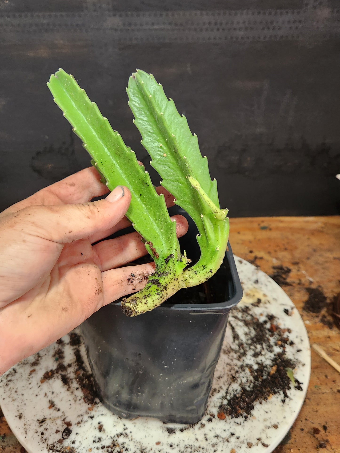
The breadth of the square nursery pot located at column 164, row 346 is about 81 millimetres.
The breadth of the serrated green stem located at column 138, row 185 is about 24 millimetres.
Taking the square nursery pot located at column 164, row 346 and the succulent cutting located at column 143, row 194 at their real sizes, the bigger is the succulent cutting.
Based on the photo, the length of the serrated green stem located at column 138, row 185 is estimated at 150 millimetres.
